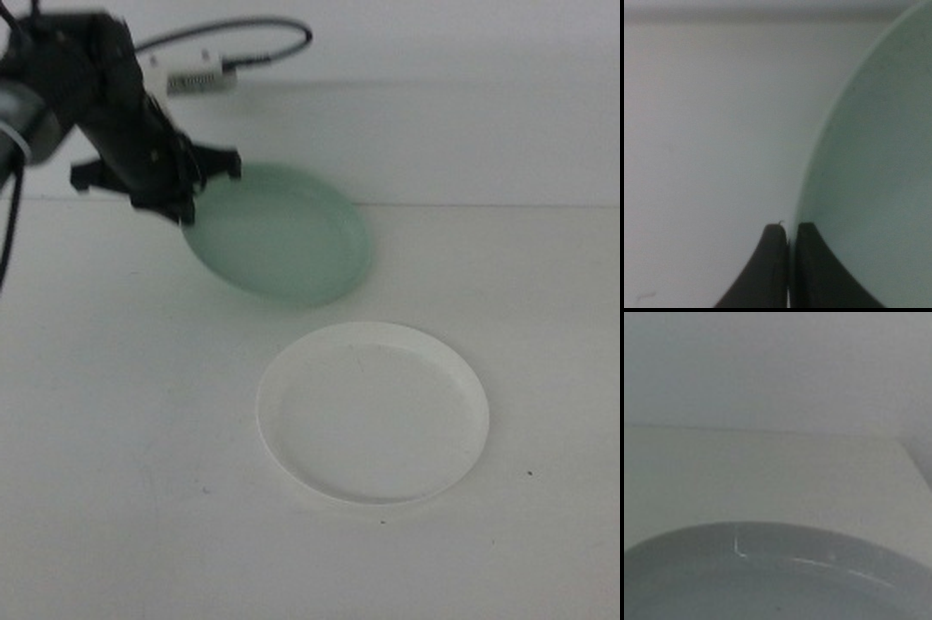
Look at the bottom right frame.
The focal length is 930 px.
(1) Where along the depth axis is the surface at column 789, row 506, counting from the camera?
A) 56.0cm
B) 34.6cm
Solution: A
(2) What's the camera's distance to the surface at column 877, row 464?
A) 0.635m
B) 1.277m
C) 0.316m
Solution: A
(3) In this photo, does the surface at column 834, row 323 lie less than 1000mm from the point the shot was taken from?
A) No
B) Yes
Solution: B
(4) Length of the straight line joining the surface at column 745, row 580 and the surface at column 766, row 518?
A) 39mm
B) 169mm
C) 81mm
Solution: C
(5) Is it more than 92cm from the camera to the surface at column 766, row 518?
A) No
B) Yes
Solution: A
